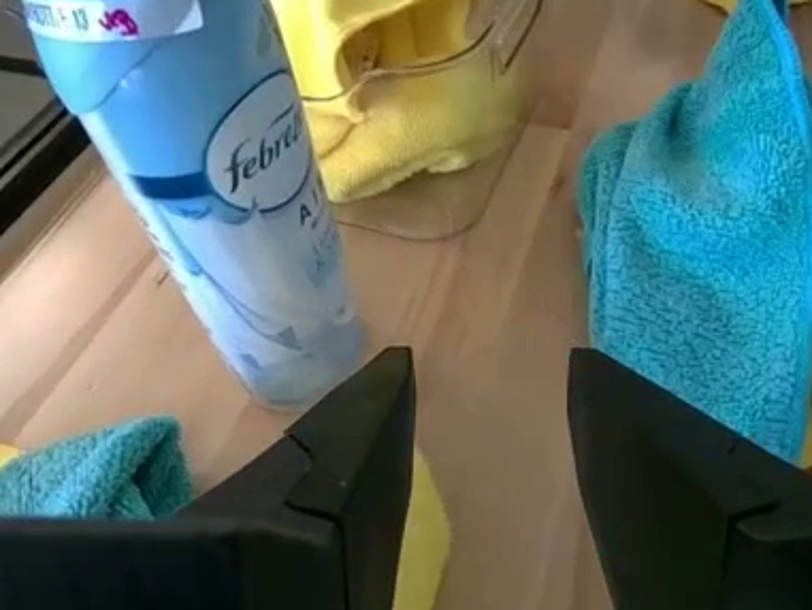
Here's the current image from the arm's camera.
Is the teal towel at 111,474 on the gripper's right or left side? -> I'd say left.
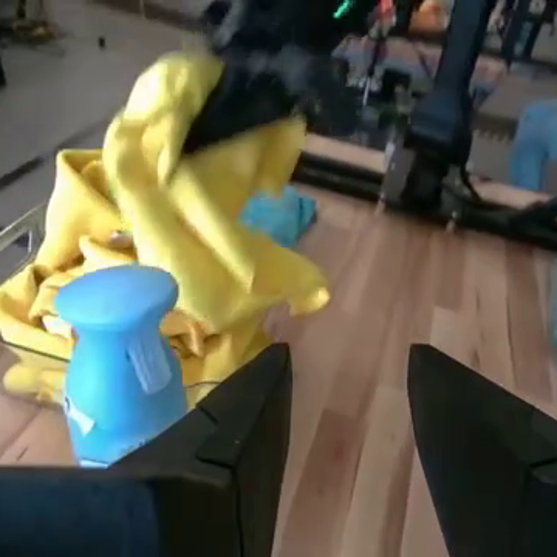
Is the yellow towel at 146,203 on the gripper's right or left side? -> I'd say left.
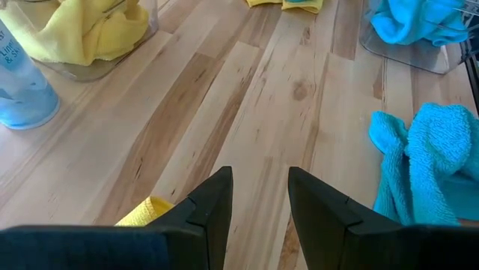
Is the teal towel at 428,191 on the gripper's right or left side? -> I'd say right.
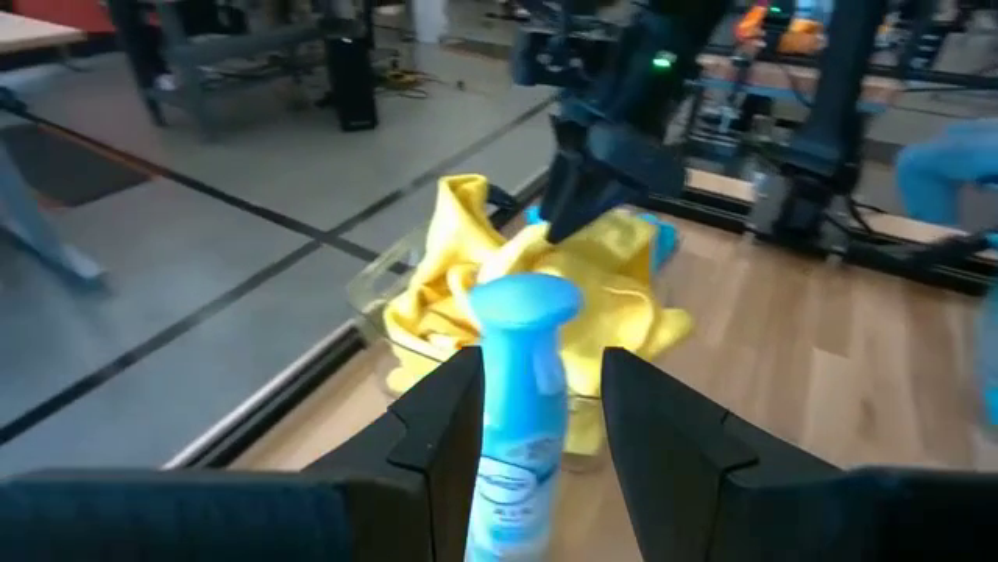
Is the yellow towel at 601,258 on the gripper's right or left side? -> I'd say right.
